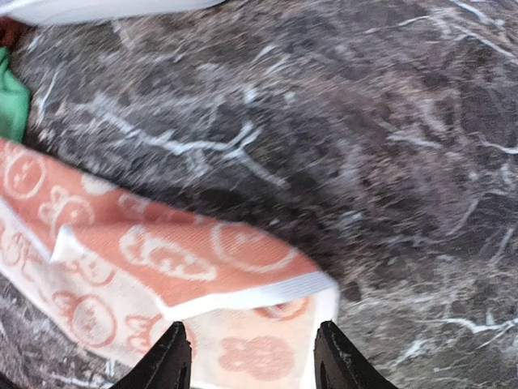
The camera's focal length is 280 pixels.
<question>Would tapping the green towel seen at (14, 126) from the right move it closer to the middle of the image?</question>
<answer>no</answer>
<question>Would the orange towel seen at (154, 269) have to move rightward in the picture to reach its centre?</question>
<answer>yes</answer>
